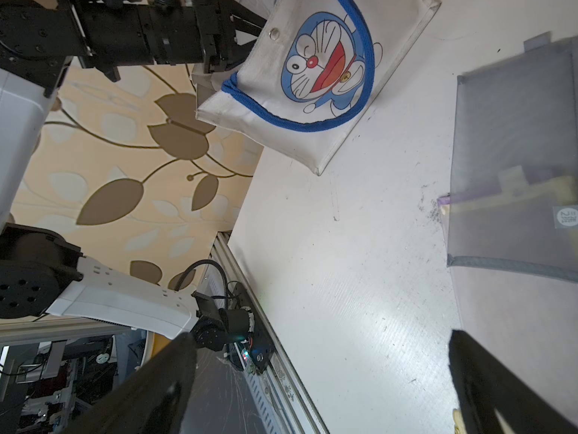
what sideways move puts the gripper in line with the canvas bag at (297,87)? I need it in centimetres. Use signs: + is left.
3.1
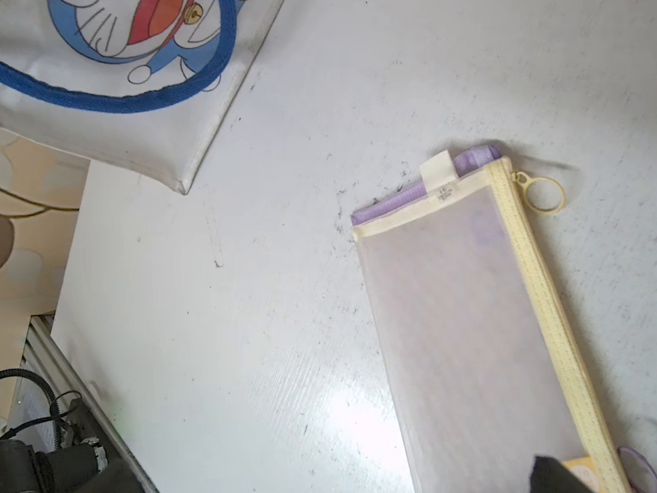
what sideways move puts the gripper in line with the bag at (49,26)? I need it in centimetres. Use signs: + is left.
19.3
